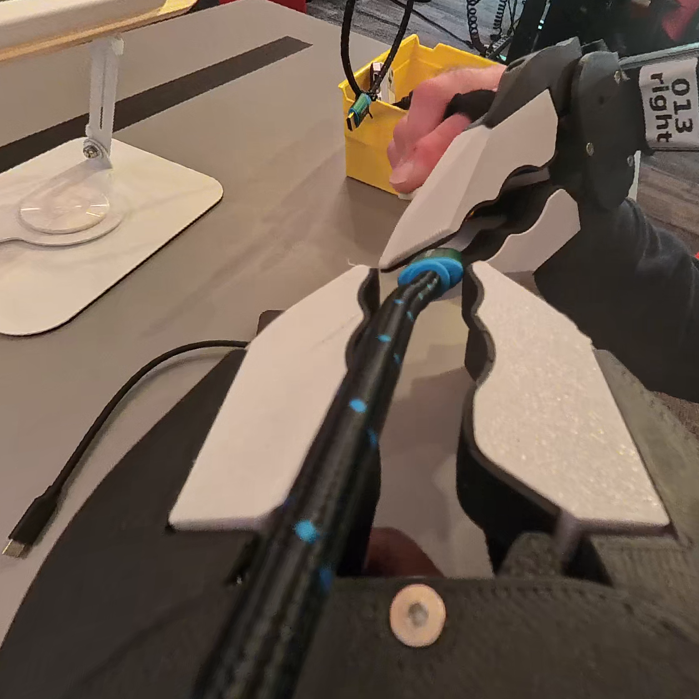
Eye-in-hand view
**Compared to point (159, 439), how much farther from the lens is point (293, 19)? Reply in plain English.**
693 mm, approximately.

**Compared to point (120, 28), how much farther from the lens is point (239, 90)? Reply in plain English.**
268 mm, approximately.

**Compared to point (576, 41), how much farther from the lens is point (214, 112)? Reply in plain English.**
391 mm, approximately.

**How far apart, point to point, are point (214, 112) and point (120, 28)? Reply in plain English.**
The distance is about 239 mm.

